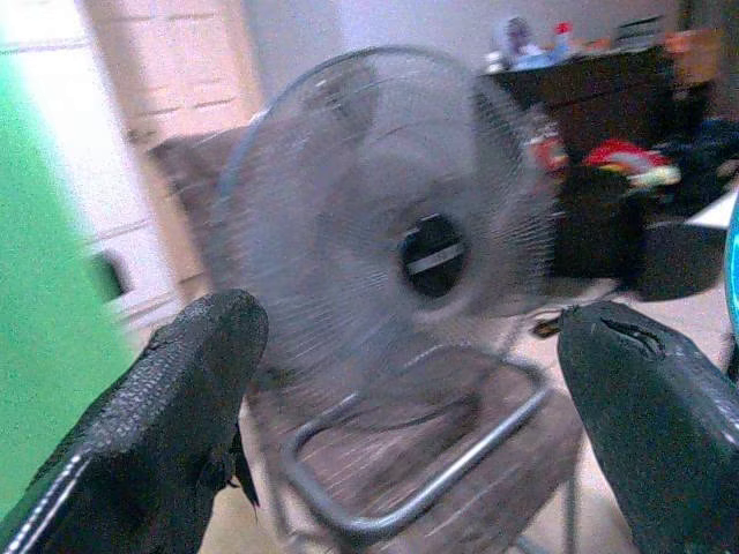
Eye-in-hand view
<question>distance camera pixel (425, 448)</question>
<answer>That's 61.0 cm.</answer>
<question>distance camera pixel (508, 374)</question>
<answer>That's 71.4 cm.</answer>
<question>distance camera pixel (377, 91)</question>
<answer>That's 45.5 cm.</answer>
<question>distance camera pixel (502, 480)</question>
<answer>That's 56.2 cm.</answer>
<question>distance camera pixel (415, 459)</question>
<answer>That's 59.6 cm.</answer>
<question>distance camera pixel (622, 472)</question>
<answer>That's 7.9 cm.</answer>
<question>From this vantage point, how far off is pixel (435, 469)?</question>
<answer>Approximately 57.0 cm.</answer>
<question>Determine the distance from pixel (502, 480) to pixel (508, 374).</question>
<answer>Estimated: 18.7 cm.</answer>
